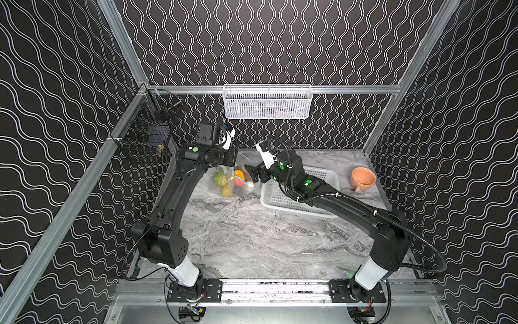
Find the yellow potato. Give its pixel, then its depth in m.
(228, 190), 0.966 m
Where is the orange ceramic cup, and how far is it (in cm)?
(361, 178), 106.5 cm
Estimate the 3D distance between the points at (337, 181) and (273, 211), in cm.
33.7
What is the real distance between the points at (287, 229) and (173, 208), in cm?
58.9
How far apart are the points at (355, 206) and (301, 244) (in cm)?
44.0
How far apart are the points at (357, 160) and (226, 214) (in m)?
0.81
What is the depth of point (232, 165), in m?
0.70
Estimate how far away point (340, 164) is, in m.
1.17
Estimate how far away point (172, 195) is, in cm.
47.3
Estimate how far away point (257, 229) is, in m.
0.92
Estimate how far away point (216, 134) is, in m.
0.62
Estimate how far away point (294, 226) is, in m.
0.93
